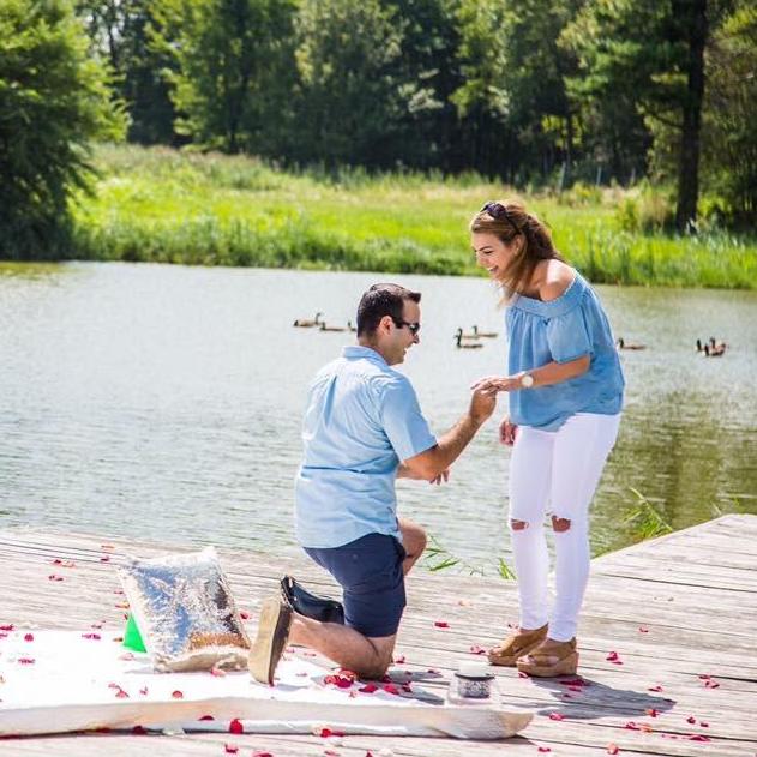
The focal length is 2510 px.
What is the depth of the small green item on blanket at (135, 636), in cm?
832.7
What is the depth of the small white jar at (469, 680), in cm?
735.6
